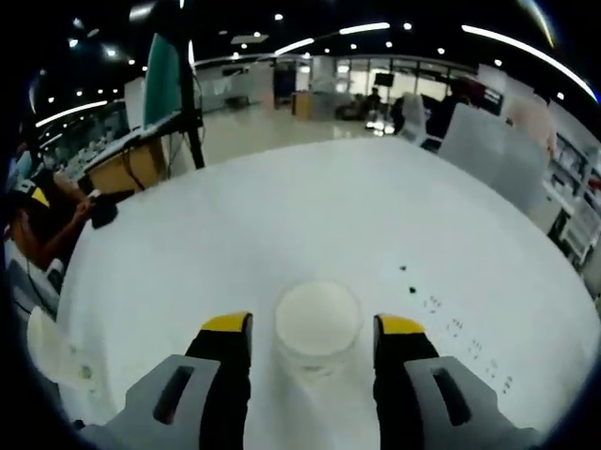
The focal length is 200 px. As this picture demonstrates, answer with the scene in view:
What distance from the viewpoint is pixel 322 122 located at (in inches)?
180.95

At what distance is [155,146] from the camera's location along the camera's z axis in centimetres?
127.1

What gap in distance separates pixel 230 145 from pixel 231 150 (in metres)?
0.276

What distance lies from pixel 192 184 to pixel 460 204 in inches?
24.54

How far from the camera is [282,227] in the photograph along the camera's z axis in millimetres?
288

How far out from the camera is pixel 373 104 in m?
4.229

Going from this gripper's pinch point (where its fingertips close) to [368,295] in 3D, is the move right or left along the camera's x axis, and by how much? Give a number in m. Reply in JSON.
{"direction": "right", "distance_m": 0.053}

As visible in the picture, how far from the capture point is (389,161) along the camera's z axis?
51.6cm

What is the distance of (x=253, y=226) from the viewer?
0.287 meters

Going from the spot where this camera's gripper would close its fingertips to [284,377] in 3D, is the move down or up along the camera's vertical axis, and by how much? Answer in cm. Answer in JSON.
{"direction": "down", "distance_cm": 7.4}

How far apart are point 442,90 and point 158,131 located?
5582 millimetres

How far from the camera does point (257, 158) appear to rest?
0.493 m

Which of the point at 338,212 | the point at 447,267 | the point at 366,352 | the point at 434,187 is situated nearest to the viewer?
the point at 366,352

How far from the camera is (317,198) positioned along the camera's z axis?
0.348m

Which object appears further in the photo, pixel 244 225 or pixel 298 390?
pixel 244 225

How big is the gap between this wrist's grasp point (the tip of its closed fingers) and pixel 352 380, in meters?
0.082

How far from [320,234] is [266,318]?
0.138 metres

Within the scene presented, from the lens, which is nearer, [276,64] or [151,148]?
[151,148]

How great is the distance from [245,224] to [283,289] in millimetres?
128

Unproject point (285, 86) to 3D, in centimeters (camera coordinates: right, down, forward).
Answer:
(-67.7, -392.9, 447.4)

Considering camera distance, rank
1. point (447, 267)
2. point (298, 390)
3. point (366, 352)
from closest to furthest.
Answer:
1. point (298, 390)
2. point (366, 352)
3. point (447, 267)

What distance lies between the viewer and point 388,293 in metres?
0.205

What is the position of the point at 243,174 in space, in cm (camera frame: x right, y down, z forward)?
(-15.0, -12.1, 42.1)

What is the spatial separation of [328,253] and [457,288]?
0.186m

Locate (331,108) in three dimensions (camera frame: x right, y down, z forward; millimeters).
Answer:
(532, -3108, 4464)

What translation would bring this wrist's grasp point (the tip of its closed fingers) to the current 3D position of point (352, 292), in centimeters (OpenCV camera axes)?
(3.5, 1.5, 8.0)

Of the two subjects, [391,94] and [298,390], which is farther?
[391,94]
